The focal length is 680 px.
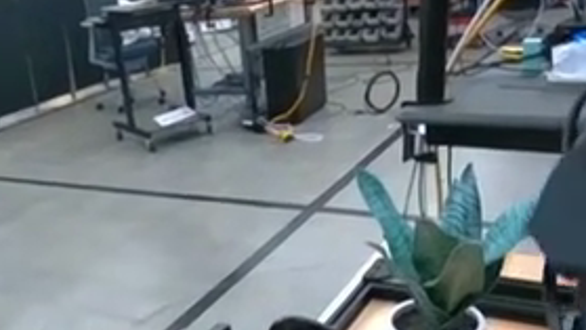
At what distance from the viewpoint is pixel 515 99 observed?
1.283m

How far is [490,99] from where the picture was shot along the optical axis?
130.2 centimetres

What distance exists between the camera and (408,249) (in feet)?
2.287

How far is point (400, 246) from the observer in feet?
2.306

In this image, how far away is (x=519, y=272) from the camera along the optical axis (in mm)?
974

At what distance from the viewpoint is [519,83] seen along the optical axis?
54.50 inches

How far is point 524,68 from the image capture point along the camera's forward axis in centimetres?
148.3
